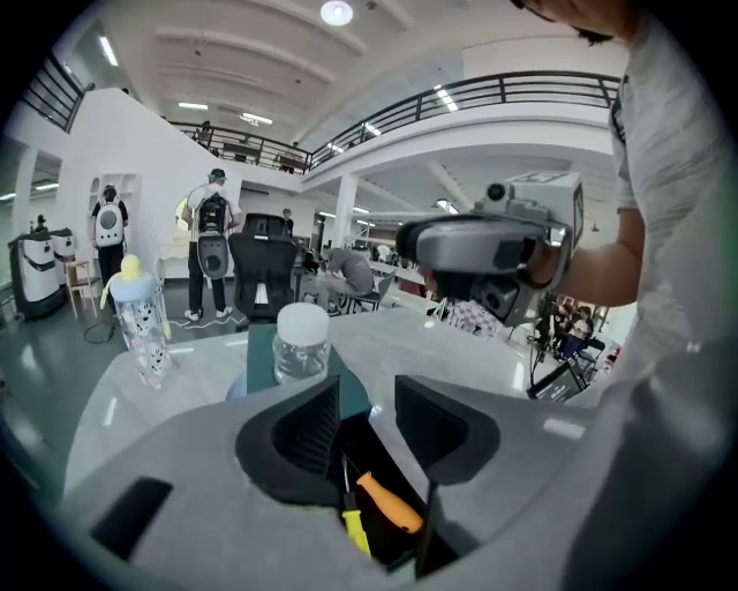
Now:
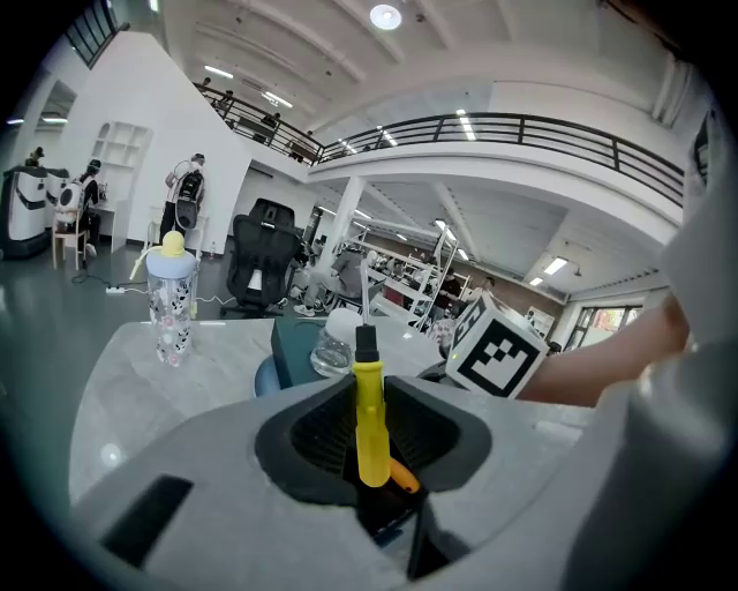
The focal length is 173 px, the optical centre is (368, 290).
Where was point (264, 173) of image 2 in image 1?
[258, 191]
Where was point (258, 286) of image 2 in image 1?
[265, 300]
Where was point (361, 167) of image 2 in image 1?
[350, 164]
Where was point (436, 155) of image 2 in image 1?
[421, 134]
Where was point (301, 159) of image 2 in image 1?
[292, 170]
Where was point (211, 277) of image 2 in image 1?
[229, 300]
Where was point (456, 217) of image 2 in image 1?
[457, 194]
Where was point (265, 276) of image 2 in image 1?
[270, 289]
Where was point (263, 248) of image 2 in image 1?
[263, 262]
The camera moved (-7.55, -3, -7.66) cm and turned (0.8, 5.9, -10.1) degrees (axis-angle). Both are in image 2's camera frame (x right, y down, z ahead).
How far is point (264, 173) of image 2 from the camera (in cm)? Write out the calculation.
In image 1: (258, 191)
Lens distortion: too large to triangulate
Depth by eye: about 410.6 cm
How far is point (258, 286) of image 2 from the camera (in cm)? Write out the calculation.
In image 1: (265, 300)
Lens distortion: too large to triangulate
Depth by eye: about 123.6 cm
